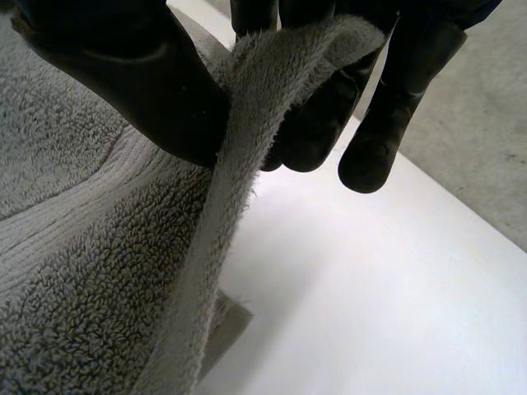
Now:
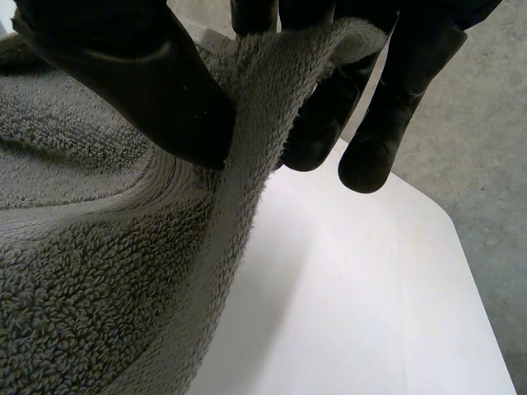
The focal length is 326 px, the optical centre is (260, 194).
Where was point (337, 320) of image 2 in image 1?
out of view
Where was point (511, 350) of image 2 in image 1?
out of view
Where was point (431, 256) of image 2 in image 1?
out of view
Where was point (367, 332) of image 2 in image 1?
out of view
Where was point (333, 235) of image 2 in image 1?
[454, 320]
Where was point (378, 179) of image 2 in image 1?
on the gripper
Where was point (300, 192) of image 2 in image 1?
[421, 265]
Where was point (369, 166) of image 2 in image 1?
on the gripper
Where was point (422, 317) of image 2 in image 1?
out of view
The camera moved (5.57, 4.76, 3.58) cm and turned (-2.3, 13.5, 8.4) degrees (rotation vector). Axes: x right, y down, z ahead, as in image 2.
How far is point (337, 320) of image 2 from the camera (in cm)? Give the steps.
Same point in image 1: out of view, so can't triangulate
Depth by eye ≈ 24.6 cm
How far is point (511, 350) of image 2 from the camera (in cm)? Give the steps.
Same point in image 1: out of view, so can't triangulate
Depth by eye ≈ 69.0 cm
